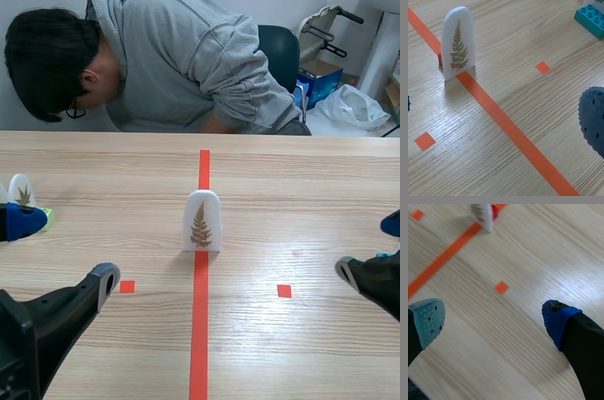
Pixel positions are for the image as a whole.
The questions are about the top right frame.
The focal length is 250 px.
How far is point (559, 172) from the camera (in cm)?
30.7
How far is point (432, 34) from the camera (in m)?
0.435
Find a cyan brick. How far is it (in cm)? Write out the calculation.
Location: (594, 19)
Edge pixels: (587, 29), (600, 12)
Span in the image = sqrt((600 - 587)**2 + (29 - 12)**2) = 21 px
Actual span ~ 4.1 cm
Depth = focal length * actual span / span in the image = 250 * 4.1 / 21 = 48.8 cm
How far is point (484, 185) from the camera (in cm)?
29.4
